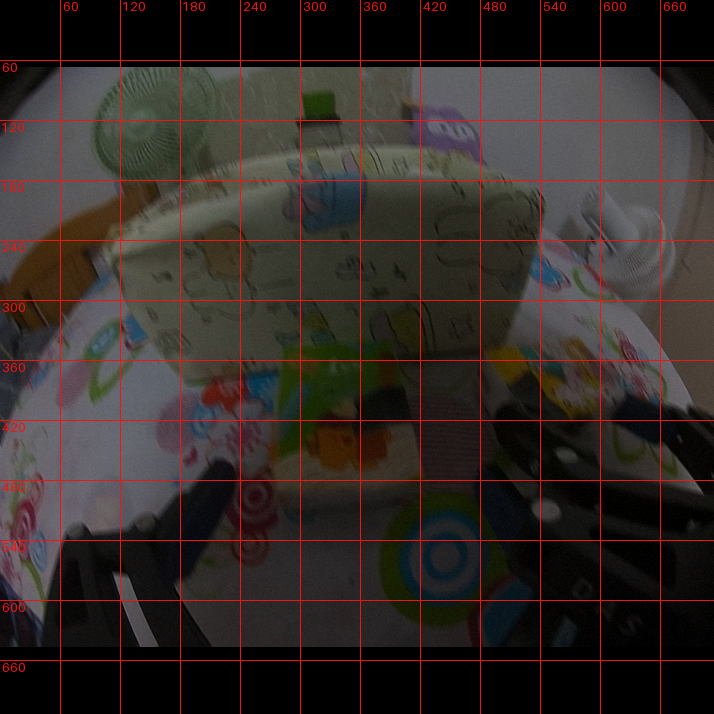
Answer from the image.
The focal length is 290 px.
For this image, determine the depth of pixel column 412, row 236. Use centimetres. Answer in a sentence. I'd estimate 10.2cm.
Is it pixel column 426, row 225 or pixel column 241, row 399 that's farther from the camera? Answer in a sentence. That would be pixel column 241, row 399.
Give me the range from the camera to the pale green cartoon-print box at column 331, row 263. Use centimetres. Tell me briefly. 10.7cm.
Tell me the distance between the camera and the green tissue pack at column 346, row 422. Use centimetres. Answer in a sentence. It's 10.9cm away.
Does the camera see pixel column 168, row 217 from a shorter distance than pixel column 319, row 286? Yes.
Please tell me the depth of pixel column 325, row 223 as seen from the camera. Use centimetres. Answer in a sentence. The depth is 9.4cm.
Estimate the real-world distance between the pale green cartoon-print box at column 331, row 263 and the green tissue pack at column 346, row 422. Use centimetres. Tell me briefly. Straight line: 6.2cm.
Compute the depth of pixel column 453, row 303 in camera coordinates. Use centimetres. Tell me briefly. Approximately 12.9cm.
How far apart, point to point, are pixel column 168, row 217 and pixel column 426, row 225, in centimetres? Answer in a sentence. They're about 9.6cm apart.
